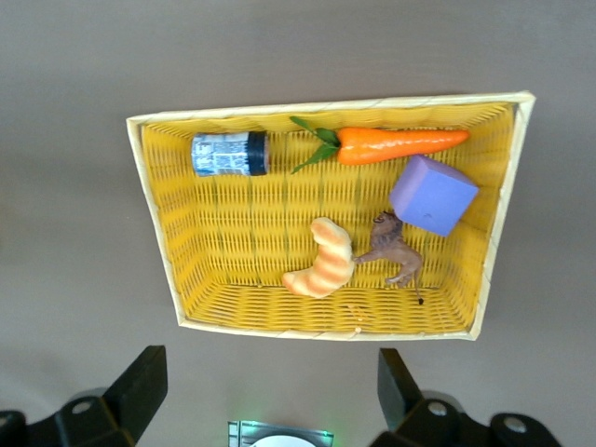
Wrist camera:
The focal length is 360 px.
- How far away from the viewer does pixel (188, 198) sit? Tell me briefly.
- 45.3 centimetres or so.
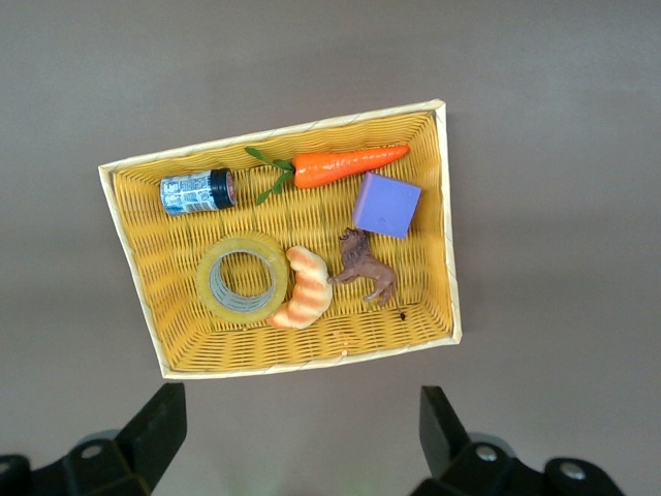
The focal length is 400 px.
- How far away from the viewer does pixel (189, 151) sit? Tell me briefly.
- 44.0 centimetres or so.
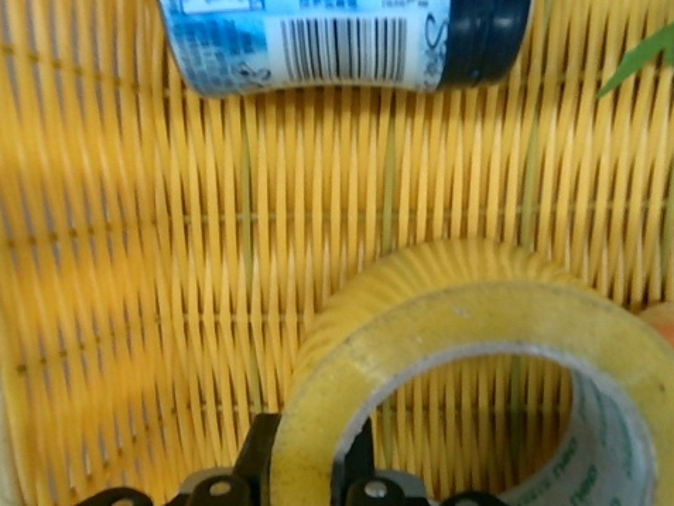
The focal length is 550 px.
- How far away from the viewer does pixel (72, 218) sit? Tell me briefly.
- 15.0 centimetres or so.
